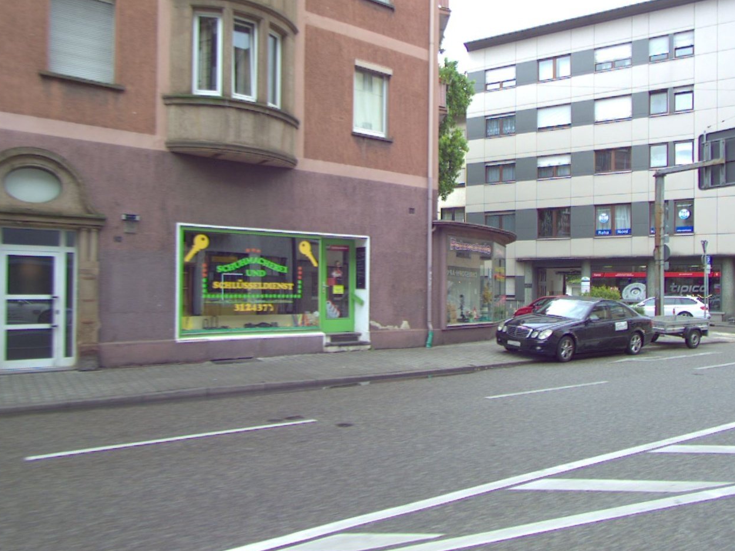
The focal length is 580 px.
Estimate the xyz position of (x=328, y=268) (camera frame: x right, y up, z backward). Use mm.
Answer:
(-1047, 179, -15529)

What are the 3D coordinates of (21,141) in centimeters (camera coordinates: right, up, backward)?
(-591, 220, -985)

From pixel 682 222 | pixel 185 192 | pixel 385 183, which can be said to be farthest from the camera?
pixel 682 222

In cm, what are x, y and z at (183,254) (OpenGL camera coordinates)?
(-368, 41, -1153)

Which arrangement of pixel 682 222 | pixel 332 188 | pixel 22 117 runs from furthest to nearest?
pixel 682 222 > pixel 332 188 > pixel 22 117

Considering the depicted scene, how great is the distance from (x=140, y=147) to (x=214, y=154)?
145cm

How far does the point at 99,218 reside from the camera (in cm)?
1052

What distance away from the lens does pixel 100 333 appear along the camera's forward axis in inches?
416

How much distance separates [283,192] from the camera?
12696 millimetres

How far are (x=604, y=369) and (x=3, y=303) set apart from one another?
36.6 ft

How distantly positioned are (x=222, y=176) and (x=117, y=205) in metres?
2.14

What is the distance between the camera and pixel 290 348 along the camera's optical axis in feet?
41.8

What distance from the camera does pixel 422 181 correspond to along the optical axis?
1500 centimetres

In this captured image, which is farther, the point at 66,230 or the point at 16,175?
the point at 66,230

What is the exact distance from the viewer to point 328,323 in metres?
14.0

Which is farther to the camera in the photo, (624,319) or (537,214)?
(537,214)

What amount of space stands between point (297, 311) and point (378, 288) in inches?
113

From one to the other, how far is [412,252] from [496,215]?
25.7 meters

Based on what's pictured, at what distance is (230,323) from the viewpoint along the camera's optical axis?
12232 millimetres

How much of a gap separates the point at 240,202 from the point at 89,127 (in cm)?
313

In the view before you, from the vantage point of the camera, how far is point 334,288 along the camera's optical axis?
1416 cm

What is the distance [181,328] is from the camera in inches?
451

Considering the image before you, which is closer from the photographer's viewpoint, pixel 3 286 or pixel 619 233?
pixel 3 286
